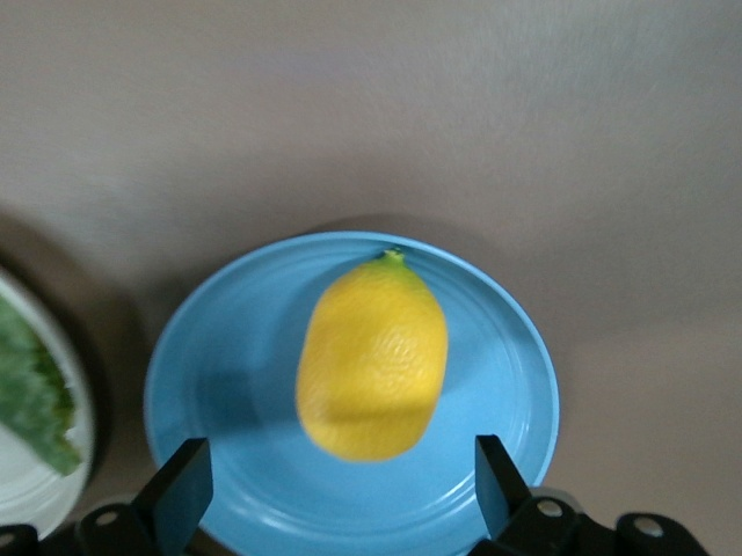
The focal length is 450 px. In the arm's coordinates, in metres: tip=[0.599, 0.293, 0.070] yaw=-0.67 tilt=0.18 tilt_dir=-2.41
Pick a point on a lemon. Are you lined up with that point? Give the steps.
Lemon: at (372, 356)
Spot straight below the gripper: (345, 432)
Gap right in the picture ≈ 0.011 m
Gap up in the picture ≈ 0.030 m
Picture right, in the arm's axes = (cos(yaw), sin(yaw)) = (cos(-0.67), sin(-0.67)) = (0.784, -0.621)
Picture up, in the arm's axes = (-sin(yaw), cos(yaw)) = (0.621, 0.784)
Move = gap right × picture right + gap up × picture up = 0.011 × (0.784, -0.621) + 0.030 × (0.621, 0.784) = (0.027, 0.017) m
Goal = tip + move = (0.599, 0.293) + (0.027, 0.017) = (0.626, 0.310) m
Length of the move = √(0.027² + 0.017²) = 0.032 m
Lined up (within 0.02 m)? 0.032 ≥ 0.02, so no
